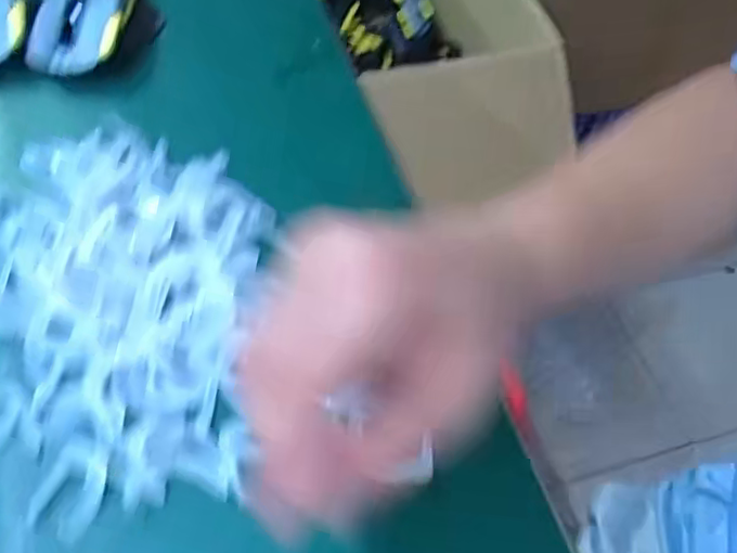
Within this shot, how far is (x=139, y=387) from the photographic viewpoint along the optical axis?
13.61 inches

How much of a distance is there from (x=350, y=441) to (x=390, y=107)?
477 mm

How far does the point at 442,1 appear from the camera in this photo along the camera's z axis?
101.6 cm

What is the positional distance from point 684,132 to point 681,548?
251mm

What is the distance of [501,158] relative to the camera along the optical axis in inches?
27.11

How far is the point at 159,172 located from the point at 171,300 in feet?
0.327

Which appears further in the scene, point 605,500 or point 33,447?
point 605,500

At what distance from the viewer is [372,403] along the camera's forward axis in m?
0.222

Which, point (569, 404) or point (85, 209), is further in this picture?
point (569, 404)

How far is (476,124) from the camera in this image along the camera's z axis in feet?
2.180

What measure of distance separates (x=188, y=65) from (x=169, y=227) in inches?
5.80

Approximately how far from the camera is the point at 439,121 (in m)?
0.660

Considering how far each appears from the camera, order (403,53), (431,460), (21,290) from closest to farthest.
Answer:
(431,460), (21,290), (403,53)

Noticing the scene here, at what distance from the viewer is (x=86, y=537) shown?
307mm

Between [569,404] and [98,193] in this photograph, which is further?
[569,404]

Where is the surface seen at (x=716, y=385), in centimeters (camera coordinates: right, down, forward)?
(54.4, 17.0, 111.5)

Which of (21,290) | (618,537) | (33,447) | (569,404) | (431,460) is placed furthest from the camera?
(569,404)

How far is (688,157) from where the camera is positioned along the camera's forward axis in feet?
1.176

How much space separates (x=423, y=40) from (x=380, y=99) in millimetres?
268

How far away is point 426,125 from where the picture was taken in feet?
2.169

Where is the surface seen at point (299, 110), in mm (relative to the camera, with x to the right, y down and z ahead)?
(-48, -115, 486)

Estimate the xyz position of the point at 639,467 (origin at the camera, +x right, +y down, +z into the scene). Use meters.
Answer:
(0.422, 0.298, 1.107)

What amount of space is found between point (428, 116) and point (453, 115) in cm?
2.3
